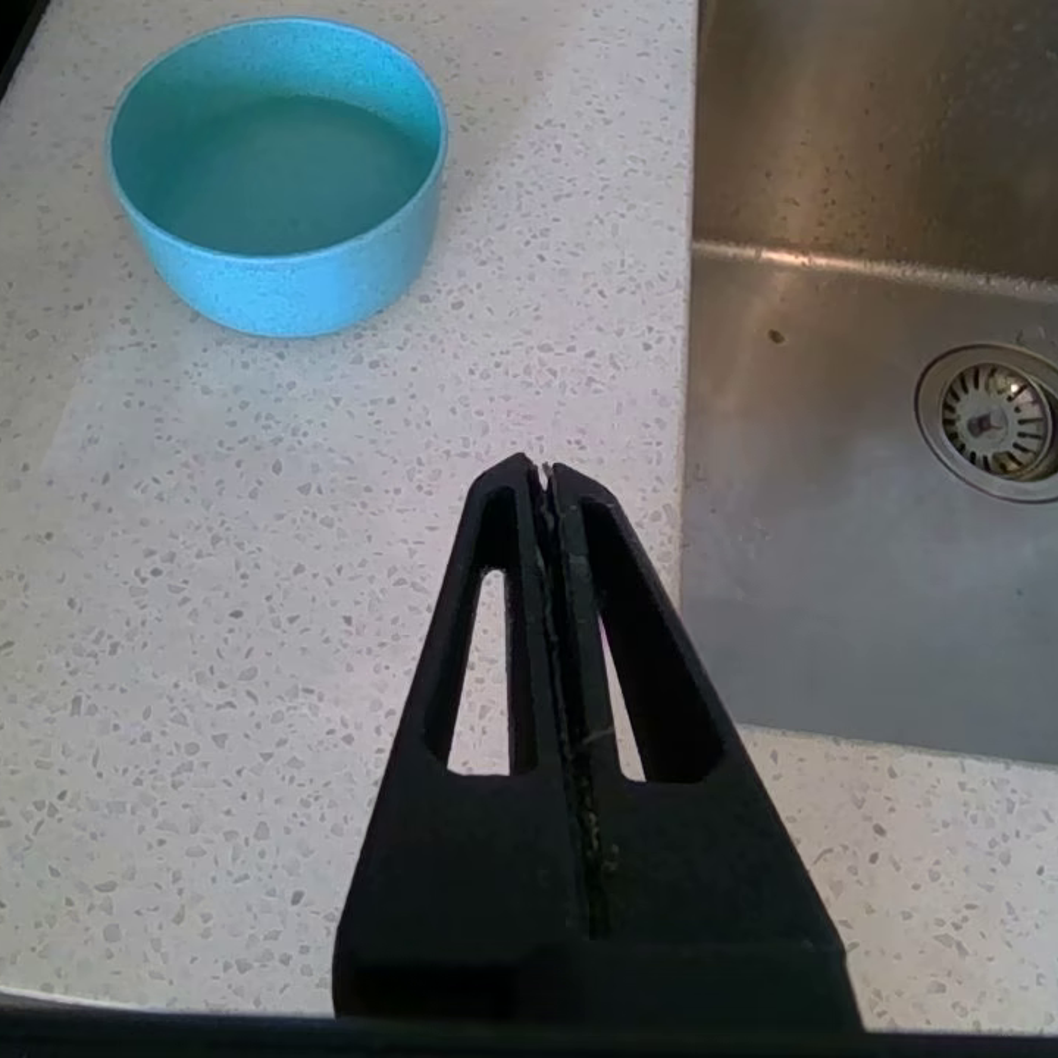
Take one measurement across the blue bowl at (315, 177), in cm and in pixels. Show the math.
True span ≈ 11.8 cm
Edge pixels: (110, 177), (438, 177)
Span in the image = 438 - 110 = 328 px
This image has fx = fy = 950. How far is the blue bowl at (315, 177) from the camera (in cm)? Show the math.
Depth = focal length * true span / span in the image = 950 * 11.8 / 328 = 34.2 cm
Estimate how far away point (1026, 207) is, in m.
0.478
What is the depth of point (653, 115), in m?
0.405
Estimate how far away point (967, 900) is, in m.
0.268
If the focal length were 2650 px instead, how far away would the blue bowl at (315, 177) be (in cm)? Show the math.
Depth = focal length * true span / span in the image = 2650 * 11.8 / 328 = 95.3 cm
